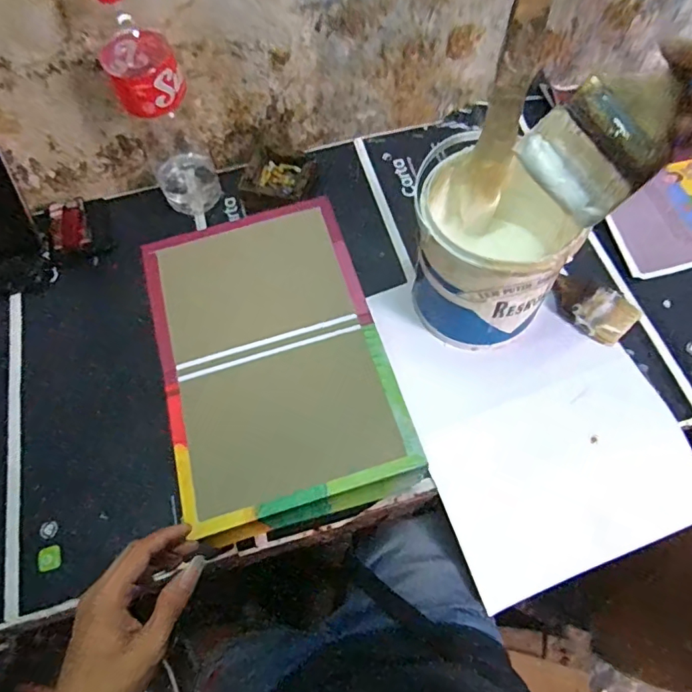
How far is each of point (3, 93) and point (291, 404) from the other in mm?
565

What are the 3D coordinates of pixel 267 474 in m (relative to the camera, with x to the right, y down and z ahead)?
(-0.119, 0.198, 0.769)

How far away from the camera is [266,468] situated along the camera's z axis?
769 millimetres

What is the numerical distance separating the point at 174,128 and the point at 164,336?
15.57 inches

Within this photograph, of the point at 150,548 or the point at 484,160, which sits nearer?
the point at 150,548

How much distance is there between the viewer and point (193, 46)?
70.1 centimetres

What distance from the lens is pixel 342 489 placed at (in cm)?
46.7

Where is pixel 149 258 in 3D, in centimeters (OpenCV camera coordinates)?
(-22.7, -10.0, 59.6)

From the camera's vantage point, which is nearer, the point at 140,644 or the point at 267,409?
the point at 140,644

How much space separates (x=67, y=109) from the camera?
73.1 centimetres

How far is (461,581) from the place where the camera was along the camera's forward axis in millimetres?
584

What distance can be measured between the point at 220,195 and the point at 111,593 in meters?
0.615

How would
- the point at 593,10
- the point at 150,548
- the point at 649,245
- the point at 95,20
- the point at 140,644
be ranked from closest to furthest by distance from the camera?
the point at 140,644
the point at 150,548
the point at 95,20
the point at 649,245
the point at 593,10

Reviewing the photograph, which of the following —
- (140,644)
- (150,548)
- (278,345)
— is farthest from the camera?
(278,345)

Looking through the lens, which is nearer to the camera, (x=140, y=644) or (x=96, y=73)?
(x=140, y=644)

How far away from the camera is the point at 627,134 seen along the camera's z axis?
41.6 cm

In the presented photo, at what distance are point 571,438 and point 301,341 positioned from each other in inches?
13.88

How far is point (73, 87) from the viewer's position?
2.326ft

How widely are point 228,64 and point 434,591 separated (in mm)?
749

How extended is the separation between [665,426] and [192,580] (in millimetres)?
558

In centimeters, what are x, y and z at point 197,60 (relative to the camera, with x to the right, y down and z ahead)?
(-20.3, -38.9, 71.8)

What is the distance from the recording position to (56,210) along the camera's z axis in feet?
2.526

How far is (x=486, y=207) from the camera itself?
0.631 meters
